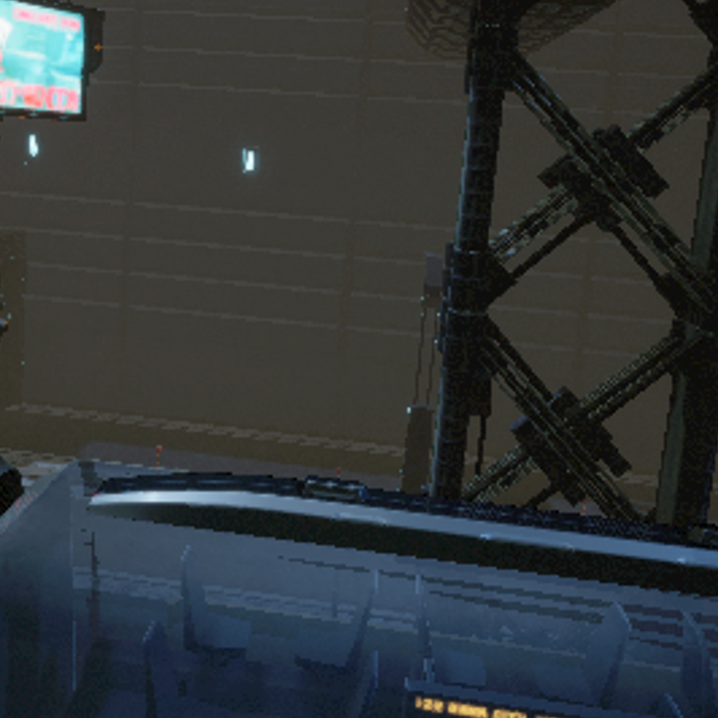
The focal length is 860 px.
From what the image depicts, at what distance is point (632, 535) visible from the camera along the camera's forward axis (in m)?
6.58

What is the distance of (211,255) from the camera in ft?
74.1

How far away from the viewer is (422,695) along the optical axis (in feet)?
18.7

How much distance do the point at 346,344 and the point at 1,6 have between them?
47.7ft

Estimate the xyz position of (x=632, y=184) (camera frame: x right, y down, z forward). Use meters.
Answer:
(2.74, -1.84, 9.22)

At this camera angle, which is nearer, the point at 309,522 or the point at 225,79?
the point at 309,522

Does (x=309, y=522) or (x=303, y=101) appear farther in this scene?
(x=303, y=101)

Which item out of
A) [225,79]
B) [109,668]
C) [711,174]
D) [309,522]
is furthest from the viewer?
[225,79]

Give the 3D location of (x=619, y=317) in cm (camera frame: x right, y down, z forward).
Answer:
(637, -121, 2296)

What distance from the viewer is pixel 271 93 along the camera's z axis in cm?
2158

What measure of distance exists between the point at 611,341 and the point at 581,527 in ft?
56.3

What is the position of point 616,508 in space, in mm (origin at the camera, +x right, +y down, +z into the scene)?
(2680, 1536, 10059)

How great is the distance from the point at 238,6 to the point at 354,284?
7.79 m

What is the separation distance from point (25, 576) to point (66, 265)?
684 inches

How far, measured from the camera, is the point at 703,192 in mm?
9923

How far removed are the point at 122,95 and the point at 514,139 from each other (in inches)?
400

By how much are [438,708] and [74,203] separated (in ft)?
64.1

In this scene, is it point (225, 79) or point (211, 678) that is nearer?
point (211, 678)

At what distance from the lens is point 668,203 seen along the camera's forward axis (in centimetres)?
2241

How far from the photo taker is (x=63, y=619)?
26.2 feet

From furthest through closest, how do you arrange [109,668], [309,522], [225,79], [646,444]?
[646,444] → [225,79] → [109,668] → [309,522]

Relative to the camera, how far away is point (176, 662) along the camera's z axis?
25.0ft

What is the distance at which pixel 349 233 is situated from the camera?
22.5 m
